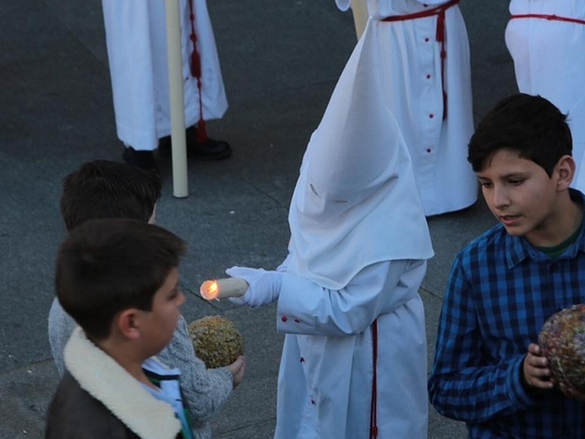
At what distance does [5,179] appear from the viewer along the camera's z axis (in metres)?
11.7

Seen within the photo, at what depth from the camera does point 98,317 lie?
3950mm

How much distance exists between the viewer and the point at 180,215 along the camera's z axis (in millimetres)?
10930

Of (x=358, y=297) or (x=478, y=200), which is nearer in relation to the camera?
(x=358, y=297)

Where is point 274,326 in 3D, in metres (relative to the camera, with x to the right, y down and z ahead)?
(-0.07, 0.44, 9.14)

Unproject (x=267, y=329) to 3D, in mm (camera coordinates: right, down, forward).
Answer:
(-101, 455, 9135)

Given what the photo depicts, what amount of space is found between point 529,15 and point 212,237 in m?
1.87

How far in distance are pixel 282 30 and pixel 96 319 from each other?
446 inches

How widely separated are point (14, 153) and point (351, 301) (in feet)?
21.4

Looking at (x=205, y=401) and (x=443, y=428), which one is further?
(x=443, y=428)

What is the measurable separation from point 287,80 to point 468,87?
3.10 metres

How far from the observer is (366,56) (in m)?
5.74

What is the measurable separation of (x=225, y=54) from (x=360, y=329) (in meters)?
8.69

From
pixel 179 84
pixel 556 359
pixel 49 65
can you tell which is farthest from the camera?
pixel 49 65

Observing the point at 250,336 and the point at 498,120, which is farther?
the point at 250,336

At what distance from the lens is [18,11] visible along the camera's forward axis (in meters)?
15.6

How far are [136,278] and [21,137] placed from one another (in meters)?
8.69

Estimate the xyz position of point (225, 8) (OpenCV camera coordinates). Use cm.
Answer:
(-48, -151, 1579)

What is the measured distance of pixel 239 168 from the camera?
39.0 feet

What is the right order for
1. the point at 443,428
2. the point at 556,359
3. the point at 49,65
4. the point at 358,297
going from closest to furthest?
the point at 556,359 → the point at 358,297 → the point at 443,428 → the point at 49,65

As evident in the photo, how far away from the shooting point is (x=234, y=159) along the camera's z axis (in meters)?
12.1

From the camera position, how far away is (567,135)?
16.6ft

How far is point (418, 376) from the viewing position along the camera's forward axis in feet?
20.8
